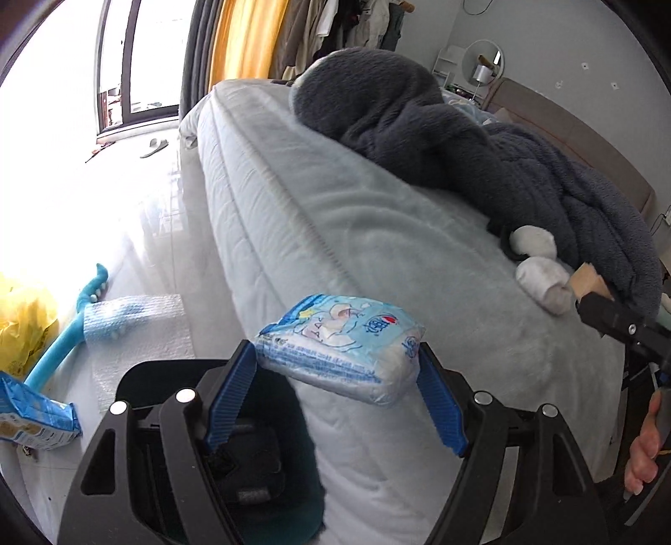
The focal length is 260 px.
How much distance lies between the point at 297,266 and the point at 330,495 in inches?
8.50

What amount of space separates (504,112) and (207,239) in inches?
75.95

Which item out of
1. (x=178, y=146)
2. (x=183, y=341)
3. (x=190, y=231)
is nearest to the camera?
(x=183, y=341)

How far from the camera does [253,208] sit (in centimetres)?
26.8

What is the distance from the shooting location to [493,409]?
0.206 feet

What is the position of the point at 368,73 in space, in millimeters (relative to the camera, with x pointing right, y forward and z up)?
(44, 248, 258)

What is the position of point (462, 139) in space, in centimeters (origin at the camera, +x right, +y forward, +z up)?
(15.7, 25.2, 16.8)

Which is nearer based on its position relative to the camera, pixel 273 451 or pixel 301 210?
pixel 301 210

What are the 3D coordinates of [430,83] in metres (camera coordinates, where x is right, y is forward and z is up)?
(0.152, 0.296, 0.304)

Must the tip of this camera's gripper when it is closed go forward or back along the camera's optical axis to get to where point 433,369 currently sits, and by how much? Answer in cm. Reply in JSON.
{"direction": "back", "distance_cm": 4.0}

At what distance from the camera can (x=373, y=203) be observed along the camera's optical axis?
0.755ft

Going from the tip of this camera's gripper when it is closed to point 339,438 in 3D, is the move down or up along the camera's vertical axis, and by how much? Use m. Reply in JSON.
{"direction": "down", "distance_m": 0.084}

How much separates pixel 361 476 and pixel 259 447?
34.5 cm

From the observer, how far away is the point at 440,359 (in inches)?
5.38

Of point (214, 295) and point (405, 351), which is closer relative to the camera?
point (405, 351)

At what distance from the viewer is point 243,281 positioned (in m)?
0.287

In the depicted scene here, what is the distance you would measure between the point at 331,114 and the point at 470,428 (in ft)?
1.159

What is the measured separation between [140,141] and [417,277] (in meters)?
1.896

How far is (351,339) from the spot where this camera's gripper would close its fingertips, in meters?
0.034

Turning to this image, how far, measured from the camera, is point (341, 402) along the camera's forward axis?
16.4 centimetres

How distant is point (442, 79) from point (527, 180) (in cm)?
232.4

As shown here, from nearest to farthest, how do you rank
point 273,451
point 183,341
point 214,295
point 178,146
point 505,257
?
point 505,257, point 273,451, point 183,341, point 214,295, point 178,146

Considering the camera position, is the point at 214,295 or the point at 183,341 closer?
the point at 183,341

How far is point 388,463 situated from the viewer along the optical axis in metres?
0.130

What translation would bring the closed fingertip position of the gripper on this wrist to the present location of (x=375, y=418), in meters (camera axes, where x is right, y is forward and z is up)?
(0.026, 0.010, -0.051)

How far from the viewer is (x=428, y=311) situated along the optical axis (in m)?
0.158

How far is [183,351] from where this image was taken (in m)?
0.503
